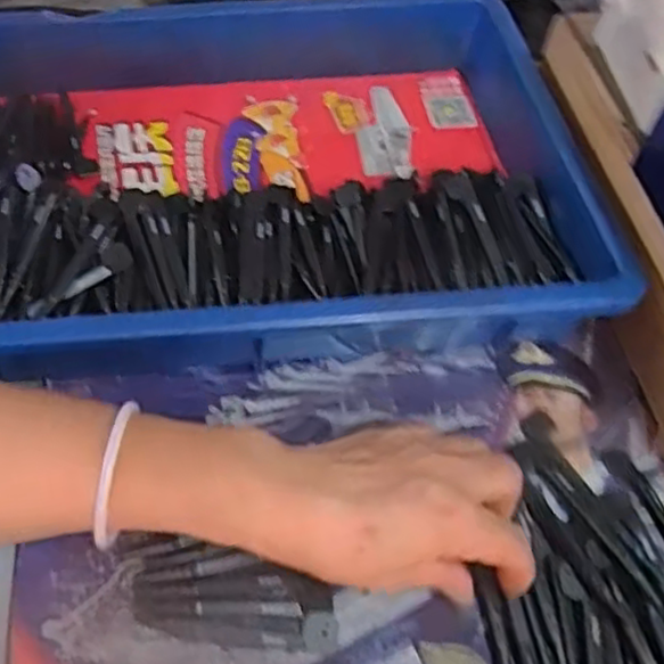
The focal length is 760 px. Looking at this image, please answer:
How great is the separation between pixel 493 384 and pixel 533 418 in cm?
2.9

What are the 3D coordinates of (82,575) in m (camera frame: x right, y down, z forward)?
(-0.131, 0.123, 0.413)

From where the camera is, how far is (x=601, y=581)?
42.4cm

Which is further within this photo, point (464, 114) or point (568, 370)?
point (464, 114)

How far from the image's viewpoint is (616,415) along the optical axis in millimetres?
495

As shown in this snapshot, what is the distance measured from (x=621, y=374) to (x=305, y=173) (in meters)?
0.25

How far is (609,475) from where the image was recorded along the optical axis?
1.545ft

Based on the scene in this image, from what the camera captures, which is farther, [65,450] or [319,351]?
[319,351]

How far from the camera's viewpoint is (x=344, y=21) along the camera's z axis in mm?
566

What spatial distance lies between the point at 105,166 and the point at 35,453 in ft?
0.85

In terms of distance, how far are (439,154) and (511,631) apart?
0.33 meters

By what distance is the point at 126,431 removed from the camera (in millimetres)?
362

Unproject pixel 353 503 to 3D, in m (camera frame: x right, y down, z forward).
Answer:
(0.007, 0.072, 0.360)

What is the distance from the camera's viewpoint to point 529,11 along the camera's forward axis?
2.111ft

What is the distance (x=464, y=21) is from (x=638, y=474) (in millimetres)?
340

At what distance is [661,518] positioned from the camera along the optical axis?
0.46 metres

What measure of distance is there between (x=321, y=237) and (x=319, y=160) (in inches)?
3.64

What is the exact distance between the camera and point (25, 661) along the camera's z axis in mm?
381

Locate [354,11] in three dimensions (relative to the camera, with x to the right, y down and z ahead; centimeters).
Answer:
(1.9, -24.8, 56.2)

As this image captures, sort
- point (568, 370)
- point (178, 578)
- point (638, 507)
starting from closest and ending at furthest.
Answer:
point (178, 578) → point (638, 507) → point (568, 370)

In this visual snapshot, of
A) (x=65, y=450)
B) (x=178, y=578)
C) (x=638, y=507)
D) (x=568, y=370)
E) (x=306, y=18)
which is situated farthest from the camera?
(x=306, y=18)

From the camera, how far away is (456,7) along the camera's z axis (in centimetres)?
57.0

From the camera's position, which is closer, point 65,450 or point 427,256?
point 65,450
